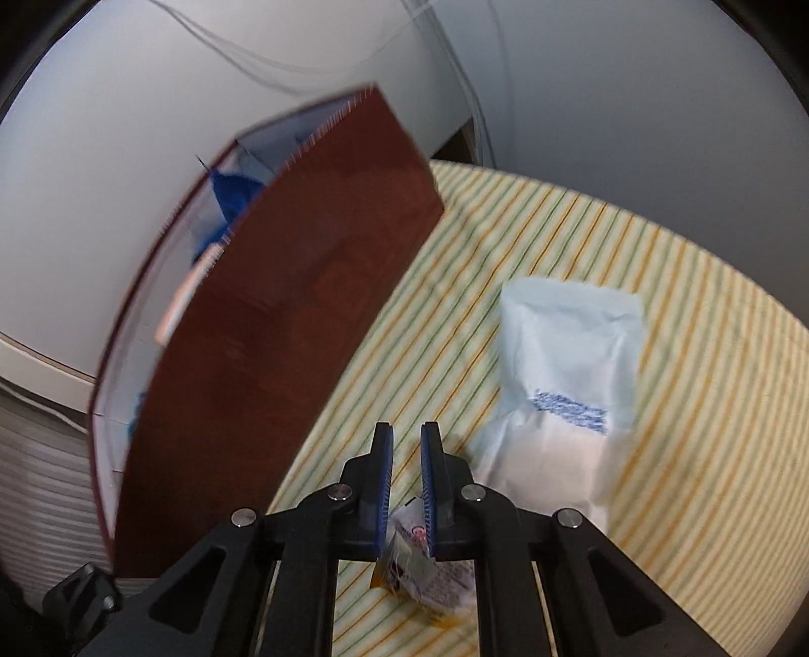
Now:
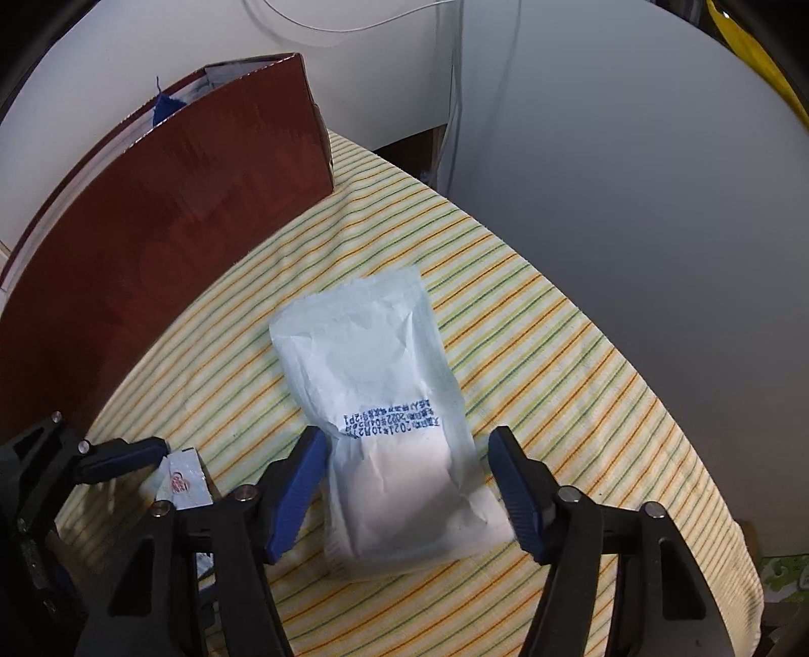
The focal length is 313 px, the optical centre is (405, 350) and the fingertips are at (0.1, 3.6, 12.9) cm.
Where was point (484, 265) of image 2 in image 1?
[614, 235]
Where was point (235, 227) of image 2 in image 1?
[376, 269]
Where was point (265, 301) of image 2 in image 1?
[442, 329]
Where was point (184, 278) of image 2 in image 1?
[340, 335]
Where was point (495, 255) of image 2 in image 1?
[617, 221]
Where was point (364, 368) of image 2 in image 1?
[568, 358]
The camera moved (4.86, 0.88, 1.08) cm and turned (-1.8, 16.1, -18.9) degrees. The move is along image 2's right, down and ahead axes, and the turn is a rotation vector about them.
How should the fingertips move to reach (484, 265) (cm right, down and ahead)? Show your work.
In image 1: (614, 235)
Lens distortion: too large to triangulate
Depth ≈ 14.9 cm
Right of the camera ≈ 3.9 cm
Down from the camera ≈ -4.3 cm
Offset = (right, down, depth) - fingertips = (3.9, -4.3, 14.9) - (0.1, 3.6, 12.9) = (3.8, -7.9, 2.0) cm
Between the fingers? no
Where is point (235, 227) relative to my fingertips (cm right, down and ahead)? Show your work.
In image 1: (376, 269)
Lens distortion: too large to triangulate
Depth ≈ 13.8 cm
Right of the camera ≈ -9.0 cm
Down from the camera ≈ -6.5 cm
Offset = (right, down, depth) - fingertips = (-9.0, -6.5, 13.8) - (0.1, 3.6, 12.9) = (-9.1, -10.1, 0.9) cm
Between the fingers? no
